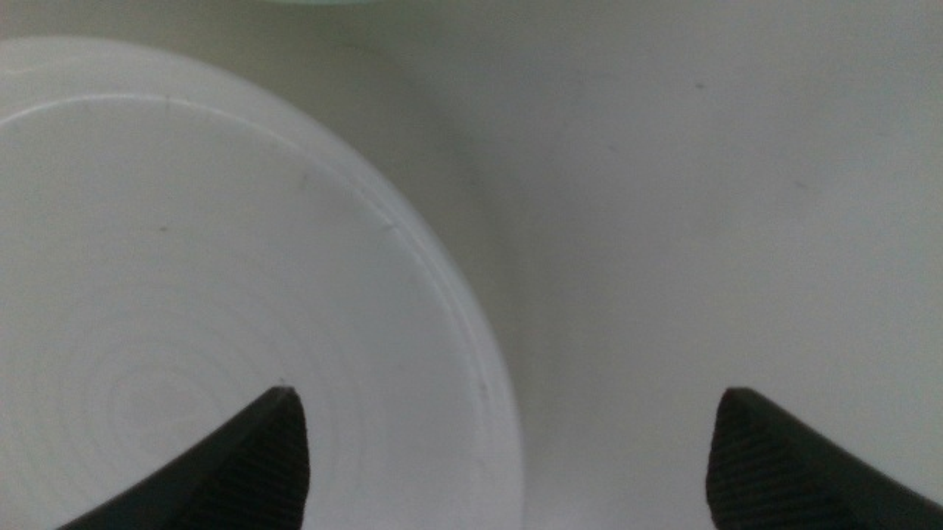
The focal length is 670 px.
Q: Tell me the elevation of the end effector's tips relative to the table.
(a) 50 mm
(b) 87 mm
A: (a)
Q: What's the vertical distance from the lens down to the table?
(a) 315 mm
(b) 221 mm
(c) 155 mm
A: (c)
